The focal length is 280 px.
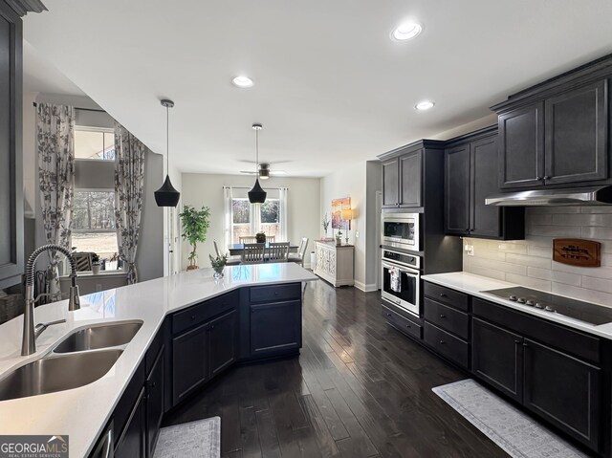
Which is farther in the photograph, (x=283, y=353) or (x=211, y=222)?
(x=211, y=222)

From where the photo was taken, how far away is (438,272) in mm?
3350

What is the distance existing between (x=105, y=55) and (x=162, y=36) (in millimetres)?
561

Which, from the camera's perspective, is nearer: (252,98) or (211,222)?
(252,98)

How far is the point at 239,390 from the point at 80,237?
3.80 metres

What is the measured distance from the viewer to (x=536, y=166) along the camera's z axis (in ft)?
7.38

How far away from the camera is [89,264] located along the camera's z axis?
4352 millimetres

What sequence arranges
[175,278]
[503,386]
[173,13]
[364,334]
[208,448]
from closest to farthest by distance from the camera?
[173,13] < [208,448] < [503,386] < [175,278] < [364,334]

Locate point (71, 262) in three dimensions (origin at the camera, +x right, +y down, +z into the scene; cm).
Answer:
(-128, 18, 152)

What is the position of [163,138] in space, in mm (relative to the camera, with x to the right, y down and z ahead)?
(-2046, -1300, 3996)

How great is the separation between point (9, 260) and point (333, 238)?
20.7 ft

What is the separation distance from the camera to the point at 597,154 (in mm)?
1894

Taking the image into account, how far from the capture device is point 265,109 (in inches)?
117

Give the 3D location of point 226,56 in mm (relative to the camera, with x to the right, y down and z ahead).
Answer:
(-566, -1220, 1979)

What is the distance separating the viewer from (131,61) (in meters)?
2.05

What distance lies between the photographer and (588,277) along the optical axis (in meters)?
2.27

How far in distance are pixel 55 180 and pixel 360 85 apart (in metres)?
4.54

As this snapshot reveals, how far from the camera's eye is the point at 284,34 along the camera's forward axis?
1.74m

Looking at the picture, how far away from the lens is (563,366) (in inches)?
75.5

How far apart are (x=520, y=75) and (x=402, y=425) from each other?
2889 millimetres

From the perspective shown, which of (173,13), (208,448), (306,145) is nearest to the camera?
(173,13)

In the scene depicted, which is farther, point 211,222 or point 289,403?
point 211,222

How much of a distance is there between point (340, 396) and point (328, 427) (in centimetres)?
39
